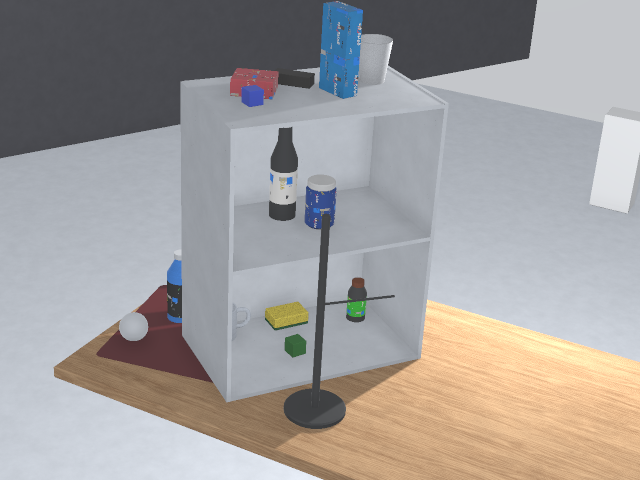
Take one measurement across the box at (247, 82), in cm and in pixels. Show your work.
True size: about 9.5 cm
Opposite edges: (230, 81), (277, 85)
Apparent size = sqrt((277 - 230)^2 + (85 - 81)^2) = 47 px
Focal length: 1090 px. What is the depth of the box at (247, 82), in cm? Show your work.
Distance = focal length * true size / apparent size = 1090 * 9.5 / 47 = 220.3 cm
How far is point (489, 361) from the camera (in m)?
2.53
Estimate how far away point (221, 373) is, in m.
2.33
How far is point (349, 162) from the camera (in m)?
2.55
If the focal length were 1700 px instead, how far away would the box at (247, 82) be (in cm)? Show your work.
Distance = focal length * true size / apparent size = 1700 * 9.5 / 47 = 343.6 cm
